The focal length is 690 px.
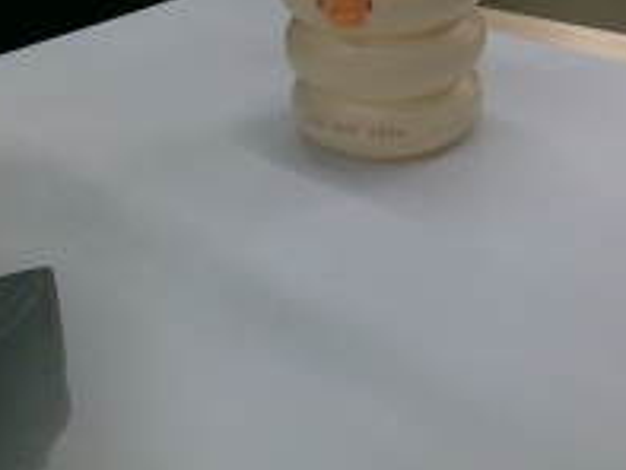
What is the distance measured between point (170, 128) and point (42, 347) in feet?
1.13

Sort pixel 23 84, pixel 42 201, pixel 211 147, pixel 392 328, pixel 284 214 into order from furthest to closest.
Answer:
pixel 23 84 > pixel 211 147 > pixel 42 201 > pixel 284 214 > pixel 392 328

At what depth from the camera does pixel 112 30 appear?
581 mm

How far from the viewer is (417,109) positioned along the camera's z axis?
332mm

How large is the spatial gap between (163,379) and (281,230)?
9.4cm

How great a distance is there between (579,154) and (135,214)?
220 millimetres

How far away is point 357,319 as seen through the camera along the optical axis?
0.838 feet

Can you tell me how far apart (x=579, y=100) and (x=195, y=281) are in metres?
0.24

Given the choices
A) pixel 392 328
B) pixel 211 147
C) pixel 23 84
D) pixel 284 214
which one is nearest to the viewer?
pixel 392 328

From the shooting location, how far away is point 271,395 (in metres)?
0.23

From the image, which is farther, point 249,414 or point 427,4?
point 427,4

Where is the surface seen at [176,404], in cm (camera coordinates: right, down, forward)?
(-4.5, 5.7, 23.0)

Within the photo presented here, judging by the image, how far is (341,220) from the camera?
311 millimetres

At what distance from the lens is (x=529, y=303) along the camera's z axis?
25.3cm

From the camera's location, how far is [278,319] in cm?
26.0

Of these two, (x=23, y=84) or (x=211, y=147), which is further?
(x=23, y=84)

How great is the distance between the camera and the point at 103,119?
42.9 cm

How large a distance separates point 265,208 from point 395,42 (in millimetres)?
96

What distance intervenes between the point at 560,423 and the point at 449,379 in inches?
1.47

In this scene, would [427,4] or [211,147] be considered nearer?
[427,4]

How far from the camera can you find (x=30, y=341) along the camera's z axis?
0.242ft

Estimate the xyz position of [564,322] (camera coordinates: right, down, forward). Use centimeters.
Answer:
(9.0, 3.1, 24.3)

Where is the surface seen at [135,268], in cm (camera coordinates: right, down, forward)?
(-7.5, 1.4, 29.6)
